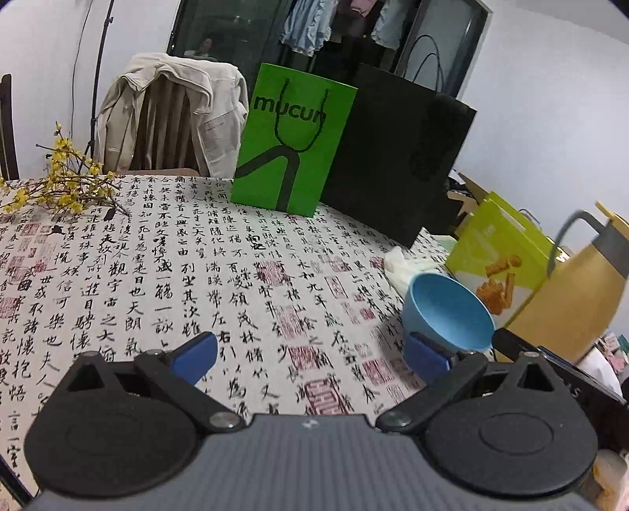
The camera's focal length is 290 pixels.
> Need depth of the bowl seen at <450, 318> from the camera. (Unit: centimetres) Tell me briefly.
Somewhere near 43.3cm.
> between the spot at pixel <377, 341> and the spot at pixel <329, 147> which is further from camera
Tell me briefly.
the spot at pixel <329, 147>
> What's the camera's distance to the spot at pixel <491, 137>? (Unit: centimetres) Tell me briefly.
Estimated at 218.3cm.
> The bowl seen at <450, 318> is how far from the spot at pixel <412, 263>? (Unit: centimetres) Tell me briefly.
approx 15.0cm
> Report the point-to-point distance between the spot at pixel <377, 341> and the spot at pixel <327, 376>. (Unit: centimetres) Tell me briefly.
Around 10.0cm.
> Which is farther away in this picture, the spot at pixel <327, 376> or the spot at pixel <412, 263>? Answer in a sentence.
The more distant is the spot at pixel <412, 263>.
> What is the depth value of the spot at pixel <383, 72>? (Unit: centimetres) Answer in a sentence.
I'd say 48.9cm.
